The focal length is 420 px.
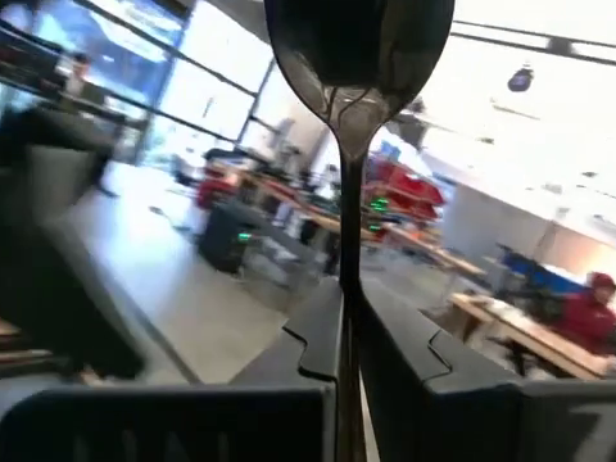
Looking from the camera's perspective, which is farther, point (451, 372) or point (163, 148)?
point (163, 148)

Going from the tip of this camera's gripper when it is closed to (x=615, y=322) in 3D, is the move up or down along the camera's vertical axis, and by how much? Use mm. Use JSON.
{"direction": "down", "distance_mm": 600}

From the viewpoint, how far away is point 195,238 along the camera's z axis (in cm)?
448.4

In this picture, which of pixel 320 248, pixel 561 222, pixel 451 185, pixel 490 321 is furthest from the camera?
pixel 451 185

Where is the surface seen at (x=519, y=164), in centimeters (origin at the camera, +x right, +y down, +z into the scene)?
(235.1, -73.5, 458.0)

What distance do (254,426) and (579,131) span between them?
207.99 inches

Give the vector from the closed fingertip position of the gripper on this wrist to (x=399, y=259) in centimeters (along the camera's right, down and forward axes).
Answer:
(109.9, 33.1, 493.3)

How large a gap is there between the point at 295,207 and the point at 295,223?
6.30 inches

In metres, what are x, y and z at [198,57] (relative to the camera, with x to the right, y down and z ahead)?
(-1.287, -2.044, 4.936)

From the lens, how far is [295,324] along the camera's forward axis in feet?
0.256

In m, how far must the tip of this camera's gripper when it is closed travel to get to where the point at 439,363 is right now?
0.045

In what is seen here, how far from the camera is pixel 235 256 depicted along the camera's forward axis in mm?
4077

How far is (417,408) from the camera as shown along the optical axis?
2.47 inches

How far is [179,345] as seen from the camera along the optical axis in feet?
8.273

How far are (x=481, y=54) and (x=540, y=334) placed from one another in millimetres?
3537

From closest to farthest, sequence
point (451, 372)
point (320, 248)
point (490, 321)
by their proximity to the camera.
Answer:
point (451, 372) → point (490, 321) → point (320, 248)

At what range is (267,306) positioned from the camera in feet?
11.993

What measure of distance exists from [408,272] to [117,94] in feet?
12.801

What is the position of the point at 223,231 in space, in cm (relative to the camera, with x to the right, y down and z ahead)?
(-82.0, 0.7, 412.6)

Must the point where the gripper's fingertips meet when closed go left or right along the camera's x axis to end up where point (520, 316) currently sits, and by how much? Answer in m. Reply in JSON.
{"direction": "right", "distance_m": 1.453}

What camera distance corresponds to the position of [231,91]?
5231mm

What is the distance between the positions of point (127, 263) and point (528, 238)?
3997 mm

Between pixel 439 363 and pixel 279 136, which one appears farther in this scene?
pixel 279 136

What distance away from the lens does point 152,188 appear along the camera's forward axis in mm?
5060

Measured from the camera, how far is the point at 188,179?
518.2 cm

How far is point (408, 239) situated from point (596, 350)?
8.035ft
